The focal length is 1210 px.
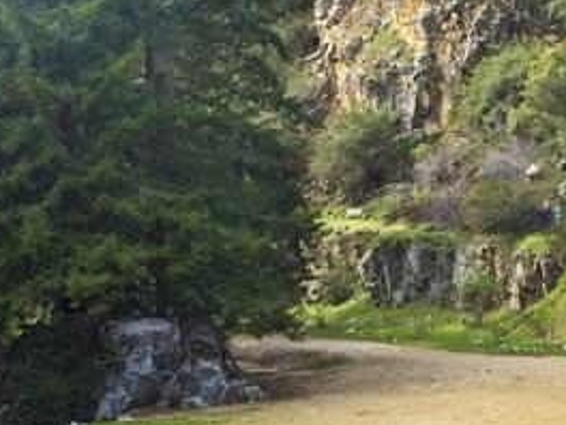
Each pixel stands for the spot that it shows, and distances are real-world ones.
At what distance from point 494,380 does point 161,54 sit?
34.9 feet

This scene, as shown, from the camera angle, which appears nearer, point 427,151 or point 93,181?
point 93,181

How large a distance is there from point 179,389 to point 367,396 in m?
3.32

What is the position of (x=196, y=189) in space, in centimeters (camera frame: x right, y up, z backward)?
(-159, 42, -2260)

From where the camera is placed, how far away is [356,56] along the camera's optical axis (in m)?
48.1

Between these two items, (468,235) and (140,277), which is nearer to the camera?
(140,277)

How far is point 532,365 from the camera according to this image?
23422 mm

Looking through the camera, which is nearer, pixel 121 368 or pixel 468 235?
pixel 121 368

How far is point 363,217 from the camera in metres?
41.7

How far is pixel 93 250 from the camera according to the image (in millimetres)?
20531

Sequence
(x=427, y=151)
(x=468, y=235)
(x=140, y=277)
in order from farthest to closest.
(x=427, y=151) → (x=468, y=235) → (x=140, y=277)

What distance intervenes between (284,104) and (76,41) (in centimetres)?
740

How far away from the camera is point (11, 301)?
20232mm

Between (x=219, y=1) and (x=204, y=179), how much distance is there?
5.75 meters

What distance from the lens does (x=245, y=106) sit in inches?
1163

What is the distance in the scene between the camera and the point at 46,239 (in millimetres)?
20594

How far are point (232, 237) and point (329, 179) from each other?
2317 cm

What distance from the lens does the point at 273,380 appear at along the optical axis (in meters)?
23.5

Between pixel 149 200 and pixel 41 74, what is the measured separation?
3006 mm

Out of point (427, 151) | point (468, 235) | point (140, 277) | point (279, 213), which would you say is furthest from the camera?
point (427, 151)

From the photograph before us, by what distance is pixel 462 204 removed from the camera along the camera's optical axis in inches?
1457

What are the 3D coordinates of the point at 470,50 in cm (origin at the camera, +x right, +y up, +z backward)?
(685, 591, -4346)

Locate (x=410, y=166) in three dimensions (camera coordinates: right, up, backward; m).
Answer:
(4.59, 1.66, -42.99)
